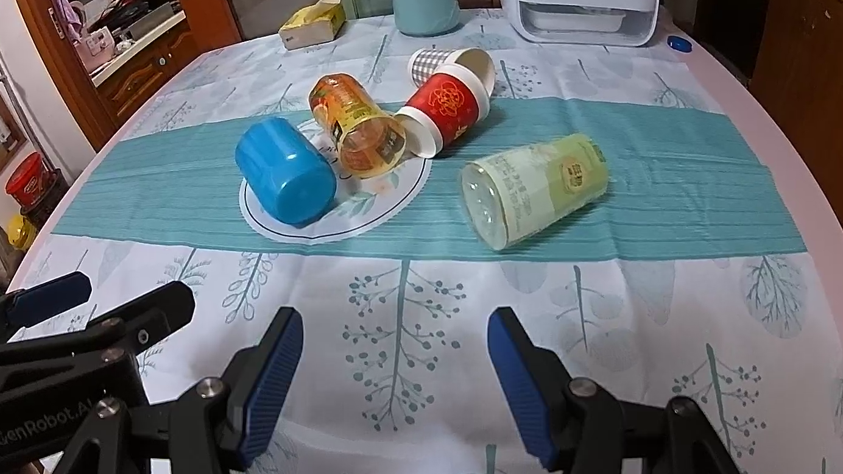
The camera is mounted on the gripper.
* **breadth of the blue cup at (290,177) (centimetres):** 6.5
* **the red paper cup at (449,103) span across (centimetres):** 5.8
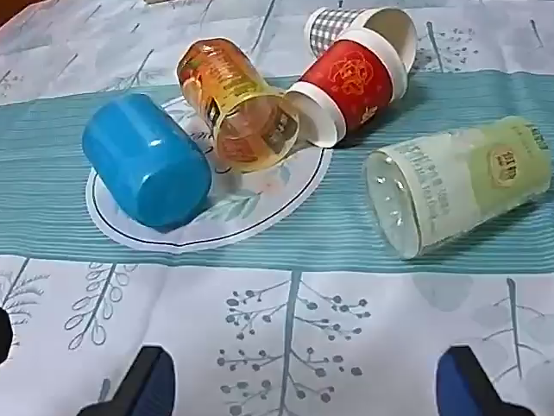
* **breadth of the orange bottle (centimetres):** 5.3
